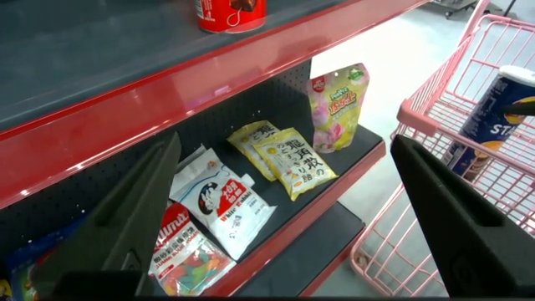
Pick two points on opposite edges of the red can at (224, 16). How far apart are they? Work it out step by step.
True span ≈ 6.1 cm
Opposite edges: (197, 16), (265, 16)
Span in pixels = 265 - 197 = 68 px
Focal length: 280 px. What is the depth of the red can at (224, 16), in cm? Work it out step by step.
Distance = focal length * true span / span in pixels = 280 * 6.1 / 68 = 25.1 cm
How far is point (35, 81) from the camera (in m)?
0.201
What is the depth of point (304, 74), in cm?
82.7
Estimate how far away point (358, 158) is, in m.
0.698
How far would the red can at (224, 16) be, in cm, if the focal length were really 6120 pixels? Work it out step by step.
Distance = focal length * true span / span in pixels = 6120 * 6.1 / 68 = 549.0 cm
